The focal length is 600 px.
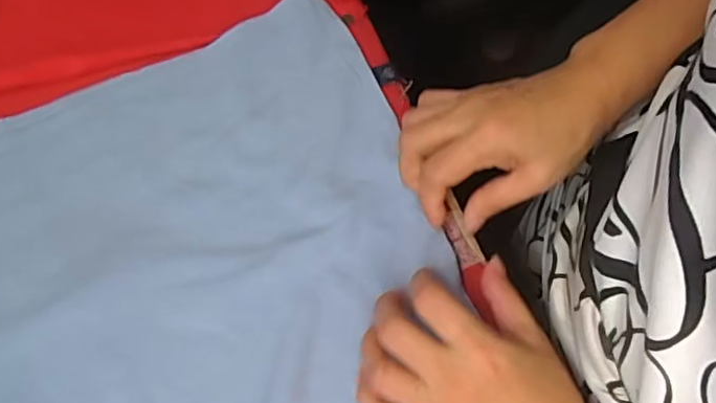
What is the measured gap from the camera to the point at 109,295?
14.85 inches

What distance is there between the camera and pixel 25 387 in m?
0.358

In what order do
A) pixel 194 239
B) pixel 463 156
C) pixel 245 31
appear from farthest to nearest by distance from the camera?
pixel 245 31 → pixel 194 239 → pixel 463 156

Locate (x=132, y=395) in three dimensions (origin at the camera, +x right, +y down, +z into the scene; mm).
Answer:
(-137, 117, 359)

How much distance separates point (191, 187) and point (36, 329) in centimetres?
12.9

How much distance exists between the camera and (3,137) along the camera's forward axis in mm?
408

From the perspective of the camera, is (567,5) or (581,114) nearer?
(581,114)

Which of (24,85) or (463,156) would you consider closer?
(463,156)

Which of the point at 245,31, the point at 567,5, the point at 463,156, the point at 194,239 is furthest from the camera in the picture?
the point at 567,5

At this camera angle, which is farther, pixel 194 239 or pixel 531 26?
pixel 531 26

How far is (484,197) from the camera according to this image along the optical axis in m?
0.367

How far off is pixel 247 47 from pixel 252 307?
18.3 cm

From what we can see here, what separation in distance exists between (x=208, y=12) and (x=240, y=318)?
223 millimetres

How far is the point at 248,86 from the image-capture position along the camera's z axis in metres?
0.424

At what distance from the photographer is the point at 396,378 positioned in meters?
0.318

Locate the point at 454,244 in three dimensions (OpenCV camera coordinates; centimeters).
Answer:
(6.3, 2.8, 39.4)

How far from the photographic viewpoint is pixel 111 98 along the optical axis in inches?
16.51

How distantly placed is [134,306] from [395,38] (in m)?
1.009

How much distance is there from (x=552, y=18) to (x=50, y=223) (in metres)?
1.008

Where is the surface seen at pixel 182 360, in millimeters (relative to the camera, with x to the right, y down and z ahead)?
(-109, 99, 367)

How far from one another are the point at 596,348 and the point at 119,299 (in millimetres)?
283

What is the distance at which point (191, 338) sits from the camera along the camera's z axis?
1.222 ft

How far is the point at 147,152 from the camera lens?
40.6 cm
